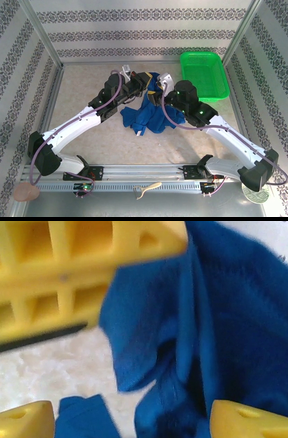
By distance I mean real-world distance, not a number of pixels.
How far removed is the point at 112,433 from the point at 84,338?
191mm

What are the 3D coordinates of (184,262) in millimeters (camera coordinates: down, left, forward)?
(-19, -11, 76)

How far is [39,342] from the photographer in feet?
0.255

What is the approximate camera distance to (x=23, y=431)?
6.9 cm

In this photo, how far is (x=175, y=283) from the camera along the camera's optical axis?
0.081m

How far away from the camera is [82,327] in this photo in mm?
80

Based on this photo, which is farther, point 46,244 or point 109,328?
point 109,328

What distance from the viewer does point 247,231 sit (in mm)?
545

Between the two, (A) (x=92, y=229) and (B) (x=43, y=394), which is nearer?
(A) (x=92, y=229)

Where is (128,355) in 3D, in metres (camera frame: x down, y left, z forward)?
(0.008, 0.005, 0.090)

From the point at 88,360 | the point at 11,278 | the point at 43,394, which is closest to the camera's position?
the point at 11,278

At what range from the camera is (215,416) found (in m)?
0.093

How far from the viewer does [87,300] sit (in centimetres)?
7.5

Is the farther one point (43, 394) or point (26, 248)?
point (43, 394)

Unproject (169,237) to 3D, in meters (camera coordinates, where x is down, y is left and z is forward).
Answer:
(-0.023, -0.006, 0.066)

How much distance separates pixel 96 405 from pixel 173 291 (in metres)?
0.362

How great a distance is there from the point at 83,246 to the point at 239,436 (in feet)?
0.207

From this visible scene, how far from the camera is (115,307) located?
7.6cm

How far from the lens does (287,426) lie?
2.95 inches

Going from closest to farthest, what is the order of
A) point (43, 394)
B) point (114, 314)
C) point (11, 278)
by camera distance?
point (11, 278) < point (114, 314) < point (43, 394)
